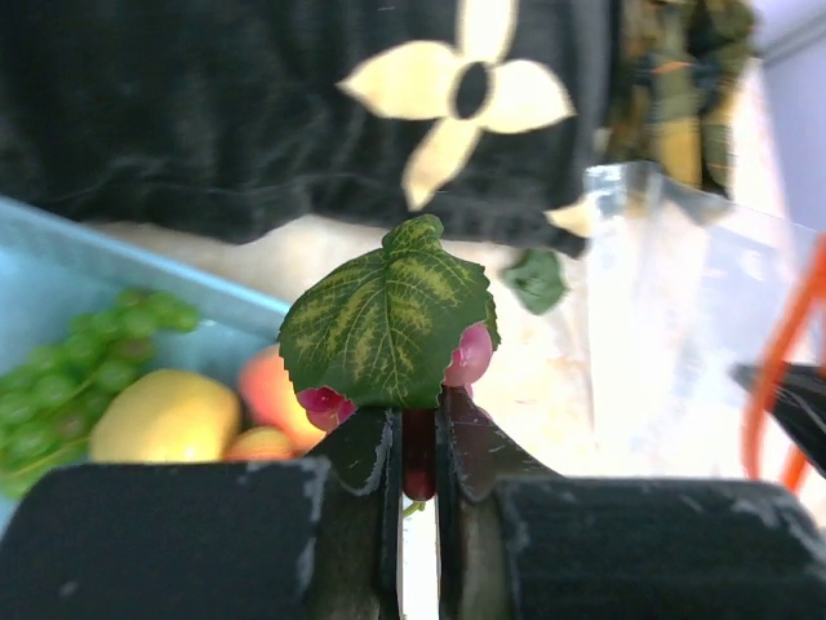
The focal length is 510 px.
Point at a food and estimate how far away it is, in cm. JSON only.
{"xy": [262, 442], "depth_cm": 27.7}
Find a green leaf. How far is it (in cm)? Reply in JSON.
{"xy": [374, 332], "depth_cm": 10.6}
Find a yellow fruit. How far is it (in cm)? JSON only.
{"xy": [176, 416], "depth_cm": 27.0}
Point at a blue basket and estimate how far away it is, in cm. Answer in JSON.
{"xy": [65, 270], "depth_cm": 30.8}
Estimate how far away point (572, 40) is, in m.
0.325
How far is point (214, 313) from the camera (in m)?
0.324
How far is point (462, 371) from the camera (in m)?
0.113
